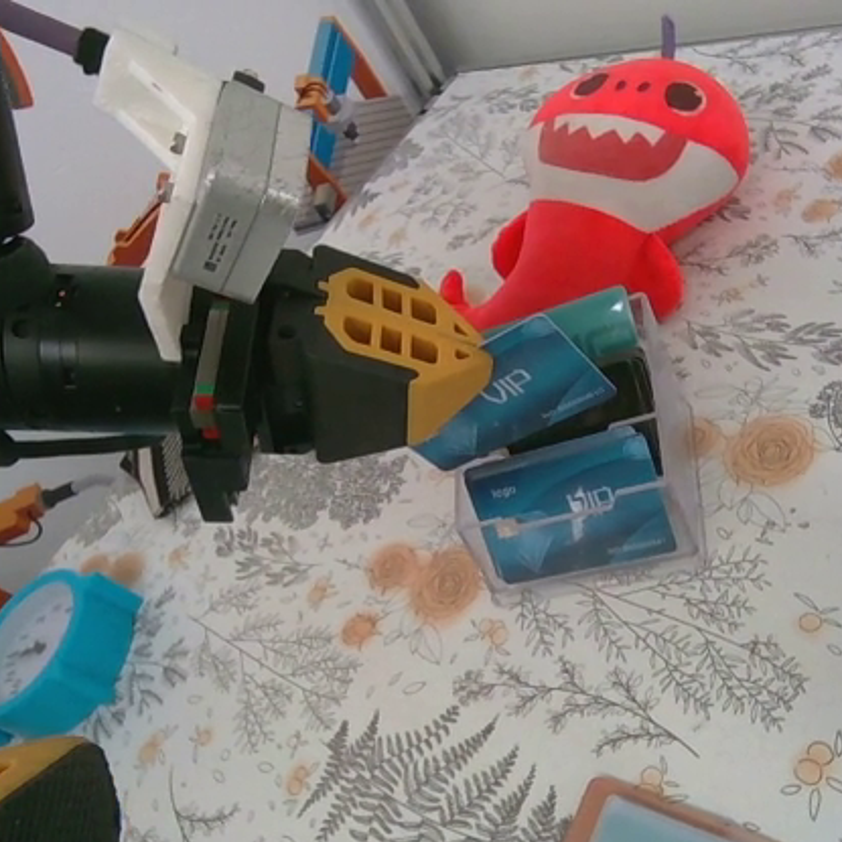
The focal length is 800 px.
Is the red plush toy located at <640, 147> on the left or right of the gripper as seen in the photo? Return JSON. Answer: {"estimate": "right"}
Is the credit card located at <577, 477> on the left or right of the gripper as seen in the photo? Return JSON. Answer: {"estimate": "right"}
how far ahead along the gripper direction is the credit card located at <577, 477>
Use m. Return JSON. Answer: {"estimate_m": 0.255}
